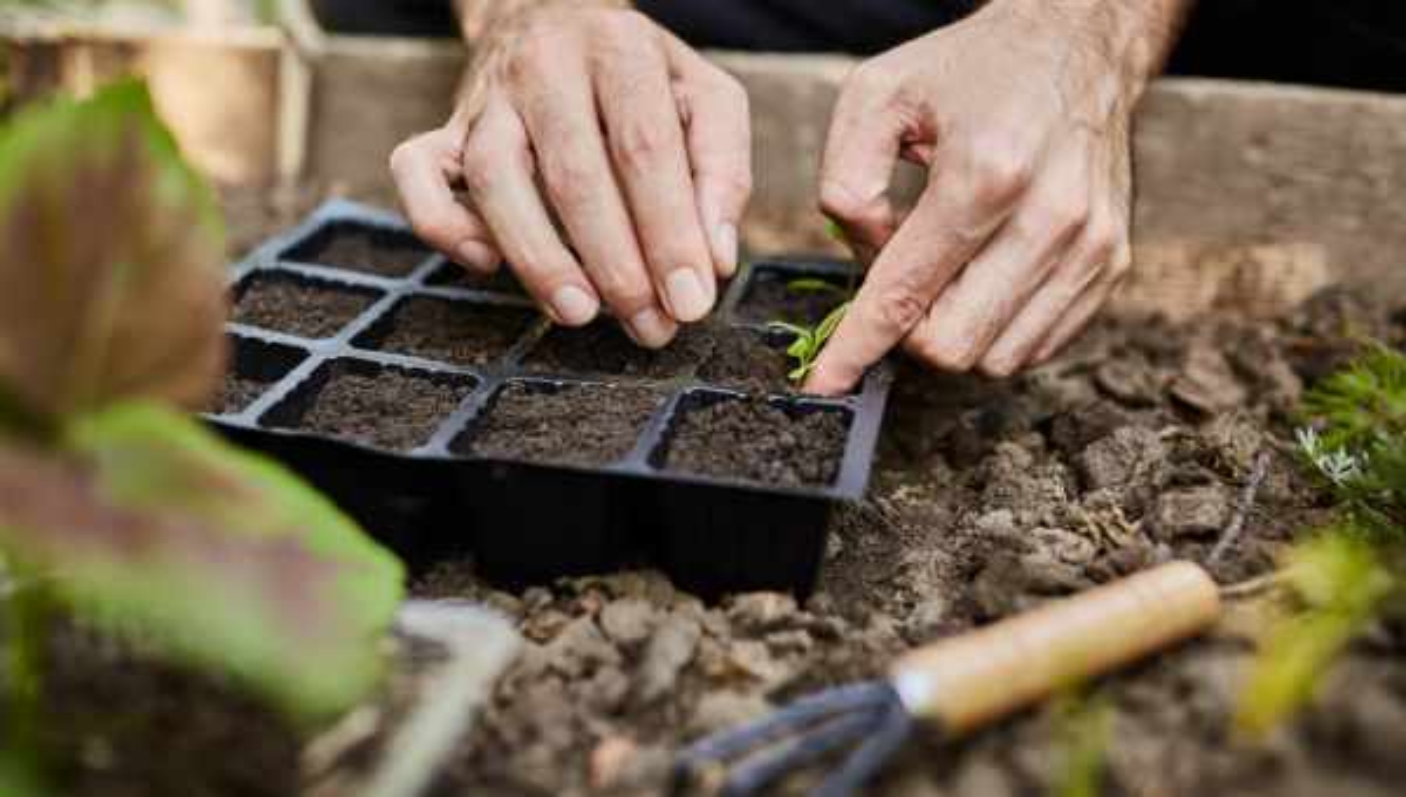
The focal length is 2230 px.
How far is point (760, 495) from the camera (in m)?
0.627
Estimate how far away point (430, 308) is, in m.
0.764
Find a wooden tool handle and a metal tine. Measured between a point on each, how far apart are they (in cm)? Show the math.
Wooden tool handle: at (1053, 645), depth ≈ 56.3 cm
Metal tine: at (783, 723), depth ≈ 56.2 cm
Difference across the image ≈ 7.1 cm
Depth difference = 56.3 − 56.2 = 0.1 cm
Total distance = √(difference across the image² + depth difference²) = √(7.1² + 0.1²) = 7.1 cm
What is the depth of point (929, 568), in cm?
67.6
